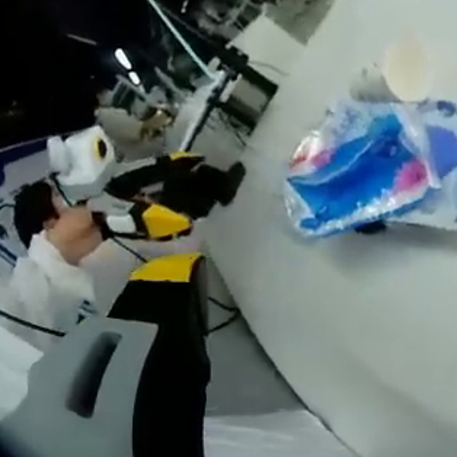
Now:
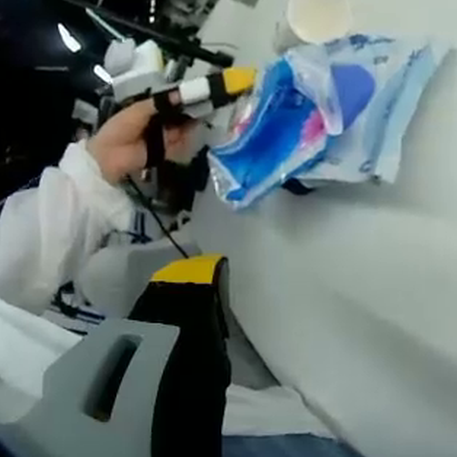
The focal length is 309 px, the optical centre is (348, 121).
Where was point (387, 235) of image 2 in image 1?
out of view
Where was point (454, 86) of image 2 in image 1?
out of view
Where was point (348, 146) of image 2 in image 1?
[441, 199]
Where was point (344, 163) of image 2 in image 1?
[437, 213]
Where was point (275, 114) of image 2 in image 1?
[371, 158]
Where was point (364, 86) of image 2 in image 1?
[455, 150]
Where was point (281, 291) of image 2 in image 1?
[326, 318]
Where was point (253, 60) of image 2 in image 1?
[306, 92]
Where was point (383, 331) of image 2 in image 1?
[443, 357]
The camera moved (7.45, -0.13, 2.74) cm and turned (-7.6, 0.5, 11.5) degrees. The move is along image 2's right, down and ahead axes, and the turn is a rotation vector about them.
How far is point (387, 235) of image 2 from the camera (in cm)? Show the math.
Match in image 1: out of view, so can't triangulate
Estimated depth ≈ 18.5 cm
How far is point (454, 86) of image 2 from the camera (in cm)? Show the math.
Match in image 1: out of view, so can't triangulate
Estimated depth ≈ 18.2 cm
